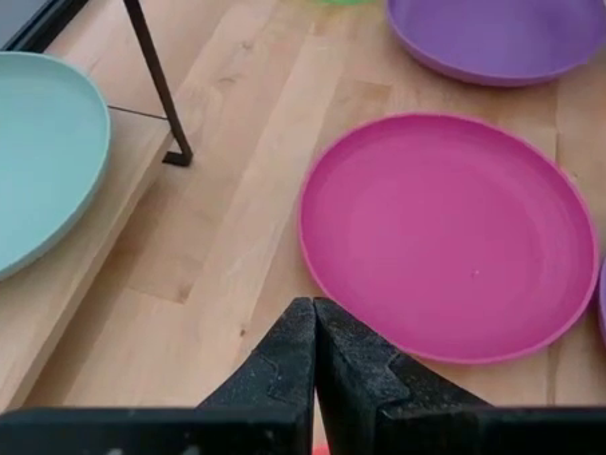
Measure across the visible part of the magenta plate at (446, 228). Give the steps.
Actual size ≈ 19.1 cm
Edges: (329, 149), (571, 324)
Size in pixels = √((571 - 329)² + (324 - 149)²) = 299 px
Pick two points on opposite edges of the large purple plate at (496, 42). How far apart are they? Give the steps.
Actual size ≈ 17.7 cm
Edges: (403, 43), (602, 43)
Size in pixels = 602 - 403 = 199 px
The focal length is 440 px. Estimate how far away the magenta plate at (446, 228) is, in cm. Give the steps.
Distance = focal length × actual size / size in pixels = 440 × 19.1 / 299 = 28.1 cm
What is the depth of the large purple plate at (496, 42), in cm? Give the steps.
Distance = focal length × actual size / size in pixels = 440 × 17.7 / 199 = 39.1 cm
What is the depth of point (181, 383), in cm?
26.8
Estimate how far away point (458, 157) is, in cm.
33.5
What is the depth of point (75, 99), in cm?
30.2
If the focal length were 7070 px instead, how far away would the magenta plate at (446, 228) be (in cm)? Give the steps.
Distance = focal length × actual size / size in pixels = 7070 × 19.1 / 299 = 451.6 cm
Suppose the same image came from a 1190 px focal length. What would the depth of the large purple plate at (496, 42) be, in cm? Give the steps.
Distance = focal length × actual size / size in pixels = 1190 × 17.7 / 199 = 105.8 cm
